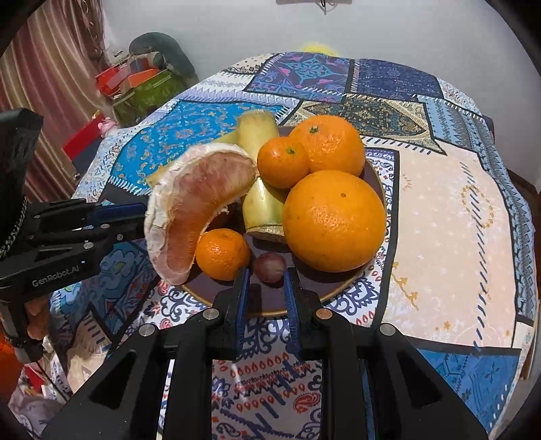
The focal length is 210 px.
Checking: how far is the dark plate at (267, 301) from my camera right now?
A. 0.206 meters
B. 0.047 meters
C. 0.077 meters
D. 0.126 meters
D
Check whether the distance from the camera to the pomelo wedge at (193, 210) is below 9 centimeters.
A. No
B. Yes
A
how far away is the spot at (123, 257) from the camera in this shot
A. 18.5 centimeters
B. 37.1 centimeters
A
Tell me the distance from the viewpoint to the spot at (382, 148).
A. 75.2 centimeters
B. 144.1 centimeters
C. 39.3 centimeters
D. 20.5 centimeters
D
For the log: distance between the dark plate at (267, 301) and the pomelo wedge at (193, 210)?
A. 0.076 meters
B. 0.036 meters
A
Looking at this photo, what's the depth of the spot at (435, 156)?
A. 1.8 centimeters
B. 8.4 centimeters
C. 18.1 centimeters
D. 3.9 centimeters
C
